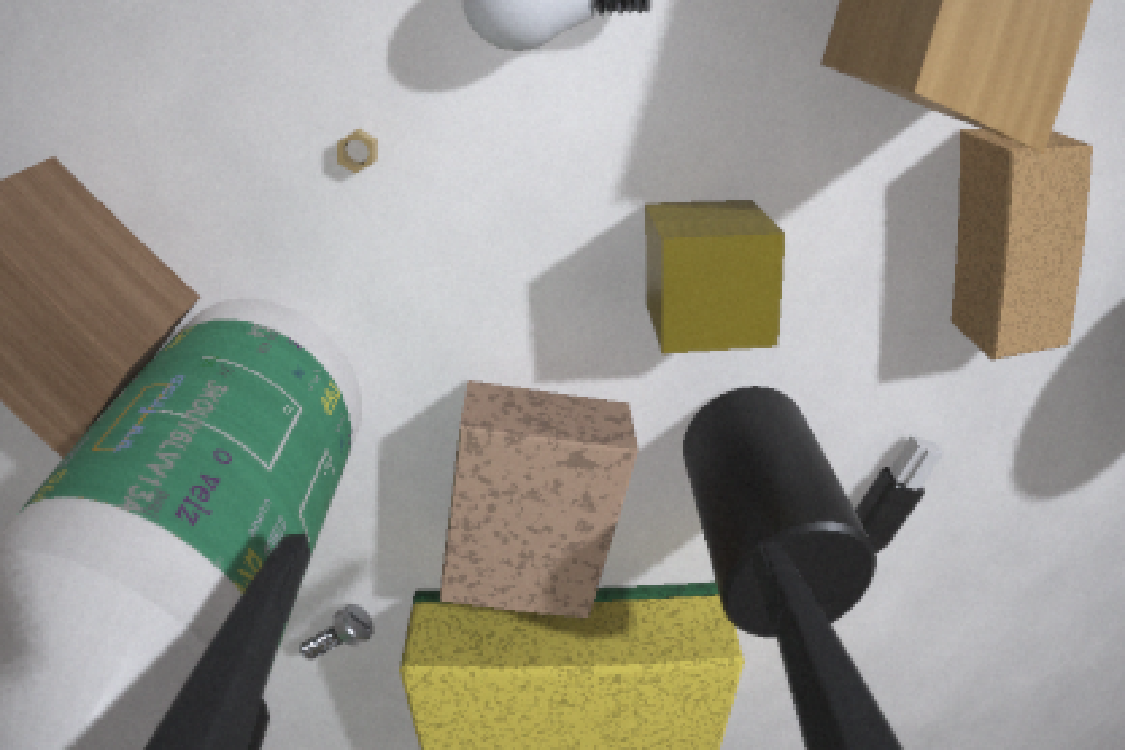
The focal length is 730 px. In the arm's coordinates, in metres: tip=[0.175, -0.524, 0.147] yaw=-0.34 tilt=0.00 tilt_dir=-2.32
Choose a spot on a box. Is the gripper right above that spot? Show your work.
Box: at (535, 497)
Going straight down, the gripper lands at: (535, 337)
Gap right in the picture ≈ 0.001 m
Gap up in the picture ≈ -0.037 m
Picture right, in the arm's axes = (cos(yaw), sin(yaw)) = (cos(-0.34), sin(-0.34)) = (0.943, -0.333)
Picture up, in the arm's axes = (-sin(yaw), cos(yaw)) = (0.333, 0.943)
Move = gap right × picture right + gap up × picture up = 0.001 × (0.943, -0.333) + (-0.037) × (0.333, 0.943) = (-0.011, -0.035) m
New position = tip + move = (0.175, -0.524) + (-0.011, -0.035) = (0.164, -0.559) m
Length of the move = √((-0.011)² + (-0.035)²) = 0.037 m
Lined up (within 0.02 m)? 0.037 ≥ 0.02, so no
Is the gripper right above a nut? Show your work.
Nut: at (352, 163)
Going straight down, the gripper lands at: (535, 337)
Gap right in the picture ≈ -0.049 m
Gap up in the picture ≈ 0.051 m
Picture right, in the arm's axes = (cos(yaw), sin(yaw)) = (cos(-0.34), sin(-0.34)) = (0.943, -0.333)
Picture up, in the arm's axes = (-sin(yaw), cos(yaw)) = (0.333, 0.943)
Move = gap right × picture right + gap up × picture up = -0.049 × (0.943, -0.333) + 0.051 × (0.333, 0.943) = (-0.029, 0.064) m
New position = tip + move = (0.175, -0.524) + (-0.029, 0.064) = (0.146, -0.460) m
Length of the move = √((-0.029)² + 0.064²) = 0.070 m
Lined up (within 0.02 m)? 0.070 ≥ 0.02, so no
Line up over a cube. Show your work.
Cube: at (713, 276)
Going straight down, the gripper lands at: (535, 337)
Gap right in the picture ≈ 0.042 m
Gap up in the picture ≈ 0.032 m
Picture right, in the arm's axes = (cos(yaw), sin(yaw)) = (cos(-0.34), sin(-0.34)) = (0.943, -0.333)
Picture up, in the arm's axes = (-sin(yaw), cos(yaw)) = (0.333, 0.943)
Move = gap right × picture right + gap up × picture up = 0.042 × (0.943, -0.333) + 0.032 × (0.333, 0.943) = (0.050, 0.016) m
New position = tip + move = (0.175, -0.524) + (0.050, 0.016) = (0.225, -0.508) m
Length of the move = √(0.050² + 0.016²) = 0.052 m
Already lined up (within 0.02 m)? 0.052 ≥ 0.02, so no
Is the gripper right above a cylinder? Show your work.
Cylinder: at (772, 500)
Going straight down, the gripper lands at: (535, 337)
Gap right in the picture ≈ 0.058 m
Gap up in the picture ≈ -0.016 m
Picture right, in the arm's axes = (cos(yaw), sin(yaw)) = (cos(-0.34), sin(-0.34)) = (0.943, -0.333)
Picture up, in the arm's axes = (-sin(yaw), cos(yaw)) = (0.333, 0.943)
Move = gap right × picture right + gap up × picture up = 0.058 × (0.943, -0.333) + (-0.016) × (0.333, 0.943) = (0.049, -0.034) m
New position = tip + move = (0.175, -0.524) + (0.049, -0.034) = (0.224, -0.558) m
Length of the move = √(0.049² + (-0.034)²) = 0.060 m
Lined up (within 0.02 m)? 0.060 ≥ 0.02, so no
